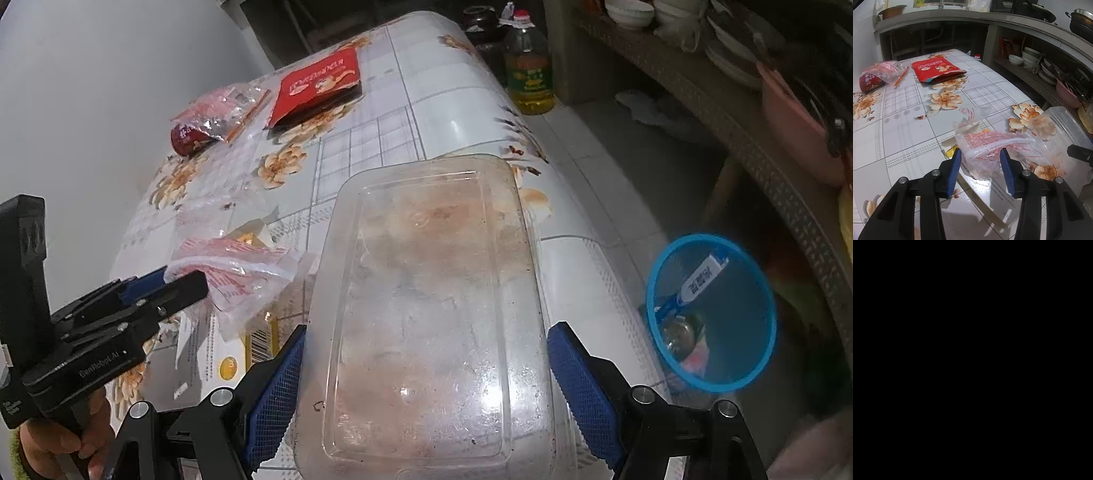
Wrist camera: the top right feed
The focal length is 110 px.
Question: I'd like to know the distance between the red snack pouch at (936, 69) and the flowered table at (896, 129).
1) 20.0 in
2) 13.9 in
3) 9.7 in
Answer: 3

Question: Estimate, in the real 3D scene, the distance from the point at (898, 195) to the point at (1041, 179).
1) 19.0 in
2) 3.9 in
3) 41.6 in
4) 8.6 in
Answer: 2

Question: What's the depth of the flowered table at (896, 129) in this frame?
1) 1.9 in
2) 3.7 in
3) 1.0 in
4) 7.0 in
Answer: 4

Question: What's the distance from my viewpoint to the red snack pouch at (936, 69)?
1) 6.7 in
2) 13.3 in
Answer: 2

